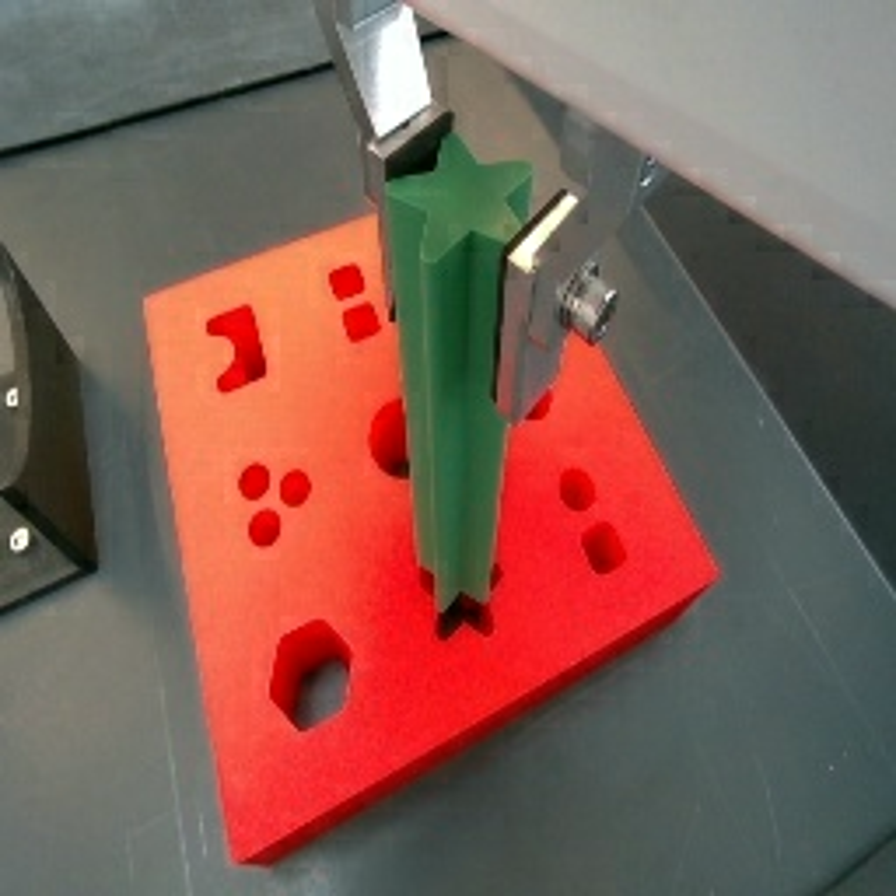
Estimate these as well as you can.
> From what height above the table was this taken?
The camera is 0.286 metres above the table.
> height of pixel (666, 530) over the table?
Relative to the table, the height of pixel (666, 530) is 0.049 metres.
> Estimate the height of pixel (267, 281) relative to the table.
Relative to the table, the height of pixel (267, 281) is 0.050 metres.
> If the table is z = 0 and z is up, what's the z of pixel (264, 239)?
Measured up from the table, pixel (264, 239) is at 0.000 metres.
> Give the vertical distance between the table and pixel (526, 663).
Pixel (526, 663) is 0.049 metres above the table.
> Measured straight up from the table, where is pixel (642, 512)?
Relative to the table, the height of pixel (642, 512) is 0.049 metres.
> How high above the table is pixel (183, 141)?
Pixel (183, 141) is 0.000 metres above the table.
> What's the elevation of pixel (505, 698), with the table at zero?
Pixel (505, 698) is 0.049 metres above the table.
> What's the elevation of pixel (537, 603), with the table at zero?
Measured up from the table, pixel (537, 603) is at 0.049 metres.
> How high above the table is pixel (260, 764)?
Relative to the table, the height of pixel (260, 764) is 0.049 metres.
